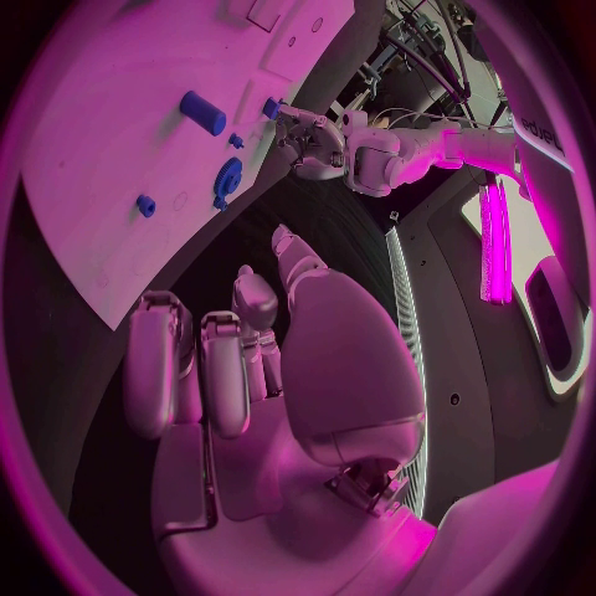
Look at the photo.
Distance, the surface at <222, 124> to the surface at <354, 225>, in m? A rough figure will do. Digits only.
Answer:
2.0
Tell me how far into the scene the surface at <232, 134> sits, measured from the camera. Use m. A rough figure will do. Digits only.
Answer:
0.2
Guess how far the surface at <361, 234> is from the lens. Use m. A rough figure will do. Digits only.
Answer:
1.9
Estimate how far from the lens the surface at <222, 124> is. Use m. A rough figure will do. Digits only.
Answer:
0.1
